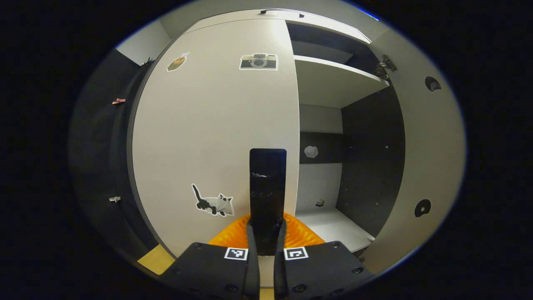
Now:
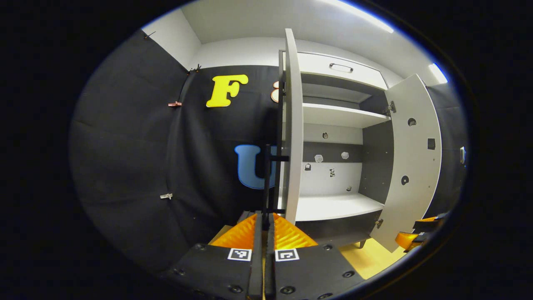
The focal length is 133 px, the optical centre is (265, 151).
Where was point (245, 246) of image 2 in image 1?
on the gripper
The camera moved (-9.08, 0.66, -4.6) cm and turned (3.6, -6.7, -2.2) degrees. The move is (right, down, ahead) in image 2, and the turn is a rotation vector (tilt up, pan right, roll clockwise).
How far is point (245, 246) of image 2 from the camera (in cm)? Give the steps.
Match in image 1: it moves with the camera, so can't triangulate
Estimated depth: about 7.4 cm
